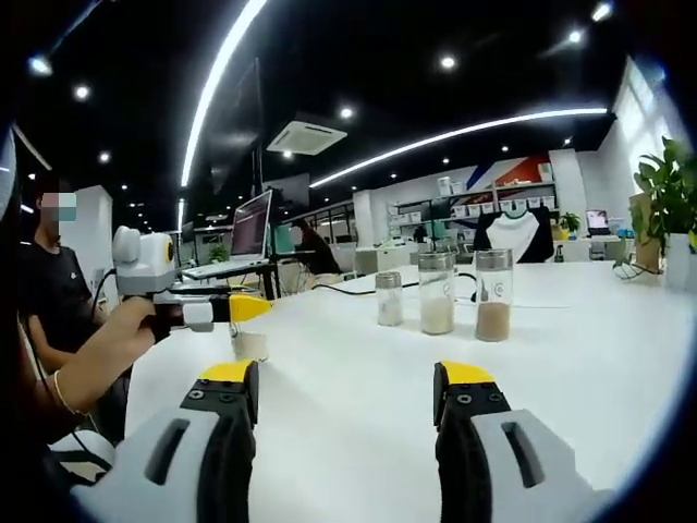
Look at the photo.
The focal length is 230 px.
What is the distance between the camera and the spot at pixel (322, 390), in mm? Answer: It's roughly 215 mm from the lens.
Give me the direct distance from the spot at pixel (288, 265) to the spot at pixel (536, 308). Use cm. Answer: Around 206.7 cm, point to point.
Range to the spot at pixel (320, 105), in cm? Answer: 254.6 cm.
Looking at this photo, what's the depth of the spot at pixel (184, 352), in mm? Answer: 298 mm or so.
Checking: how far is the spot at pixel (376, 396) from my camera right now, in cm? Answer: The camera is 19.6 cm from the spot at pixel (376, 396).
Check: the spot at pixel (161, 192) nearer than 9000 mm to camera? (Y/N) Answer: Y
